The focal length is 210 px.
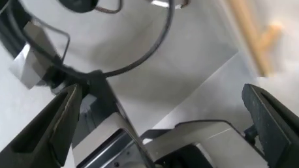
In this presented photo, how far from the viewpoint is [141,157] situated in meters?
0.642

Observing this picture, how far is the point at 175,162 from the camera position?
0.804m

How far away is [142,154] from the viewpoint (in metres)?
0.648

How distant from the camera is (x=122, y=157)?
0.665 m

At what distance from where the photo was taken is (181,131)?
833 millimetres

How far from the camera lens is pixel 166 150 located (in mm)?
828

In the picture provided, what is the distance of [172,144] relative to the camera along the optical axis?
2.724 feet

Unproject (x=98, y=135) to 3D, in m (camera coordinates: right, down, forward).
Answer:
(-0.165, 0.167, 0.694)

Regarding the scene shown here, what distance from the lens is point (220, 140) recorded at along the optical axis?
0.733 m

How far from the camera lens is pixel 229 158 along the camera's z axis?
680mm
